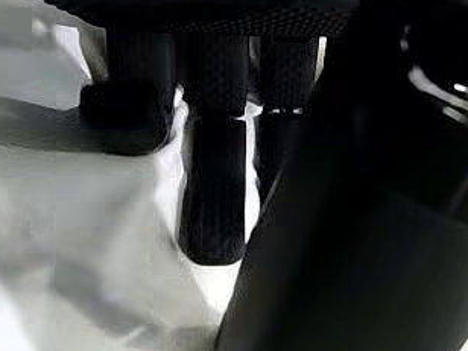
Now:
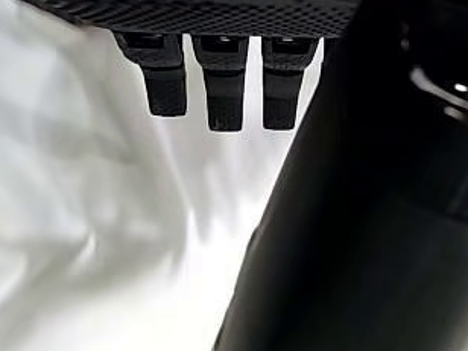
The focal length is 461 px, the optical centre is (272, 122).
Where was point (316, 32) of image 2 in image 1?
on the gripper
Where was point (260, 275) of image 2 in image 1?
on the gripper
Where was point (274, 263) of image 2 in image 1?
on the gripper
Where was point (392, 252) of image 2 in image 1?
on the gripper
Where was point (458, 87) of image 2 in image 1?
on the gripper
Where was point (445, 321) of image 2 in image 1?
on the gripper
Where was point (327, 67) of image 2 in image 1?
on the gripper
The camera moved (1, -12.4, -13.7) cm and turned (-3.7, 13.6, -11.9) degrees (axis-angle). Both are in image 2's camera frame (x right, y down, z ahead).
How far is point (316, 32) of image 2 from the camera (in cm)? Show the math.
Match in image 1: it moves with the camera, so can't triangulate
Estimated depth ≈ 11.0 cm
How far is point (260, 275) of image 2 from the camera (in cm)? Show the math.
Match in image 1: it moves with the camera, so can't triangulate
Estimated depth ≈ 7.3 cm
